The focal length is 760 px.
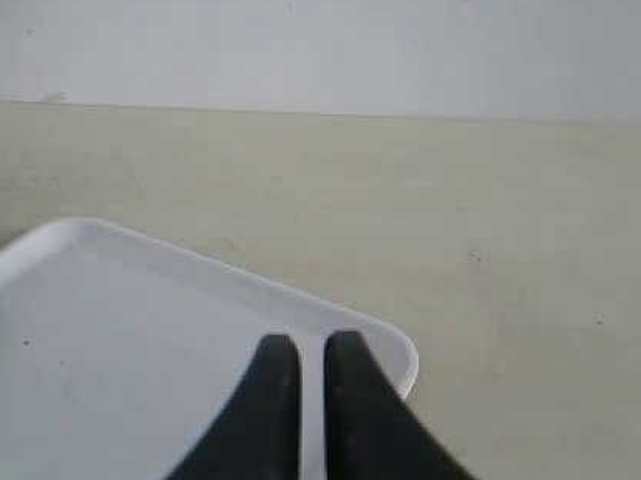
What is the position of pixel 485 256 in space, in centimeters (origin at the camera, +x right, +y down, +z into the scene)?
(10.7, 1.1, 49.5)

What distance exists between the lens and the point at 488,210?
1.785 ft

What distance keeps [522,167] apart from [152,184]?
0.289 metres

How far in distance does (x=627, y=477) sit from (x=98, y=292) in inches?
11.50

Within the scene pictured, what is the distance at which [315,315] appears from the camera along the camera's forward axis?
43.2 cm

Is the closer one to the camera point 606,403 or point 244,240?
point 606,403

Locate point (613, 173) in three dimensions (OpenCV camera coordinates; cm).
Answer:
(23.0, -5.3, 59.9)

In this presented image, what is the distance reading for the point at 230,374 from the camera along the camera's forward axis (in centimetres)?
39.4

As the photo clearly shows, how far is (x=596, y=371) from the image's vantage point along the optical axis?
40.8 cm

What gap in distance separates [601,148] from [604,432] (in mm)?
329

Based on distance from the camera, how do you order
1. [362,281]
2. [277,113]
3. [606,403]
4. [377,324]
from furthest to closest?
[277,113], [362,281], [377,324], [606,403]

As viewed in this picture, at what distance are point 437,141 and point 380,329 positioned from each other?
26.7 cm

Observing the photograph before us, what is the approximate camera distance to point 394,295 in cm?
45.6

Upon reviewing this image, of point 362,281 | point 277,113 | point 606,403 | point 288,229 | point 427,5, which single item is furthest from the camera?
point 277,113

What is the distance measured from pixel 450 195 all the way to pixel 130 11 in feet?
1.006

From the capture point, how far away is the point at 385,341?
0.412 metres

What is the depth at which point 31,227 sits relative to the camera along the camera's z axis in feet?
1.659

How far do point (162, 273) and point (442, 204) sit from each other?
0.208 m

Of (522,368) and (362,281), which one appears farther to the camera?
(362,281)

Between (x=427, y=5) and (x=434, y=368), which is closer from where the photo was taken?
(x=434, y=368)

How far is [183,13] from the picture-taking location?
2.052 feet

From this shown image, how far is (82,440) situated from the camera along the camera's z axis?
1.166ft

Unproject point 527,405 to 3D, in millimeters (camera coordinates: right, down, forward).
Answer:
(102, 81, 386)
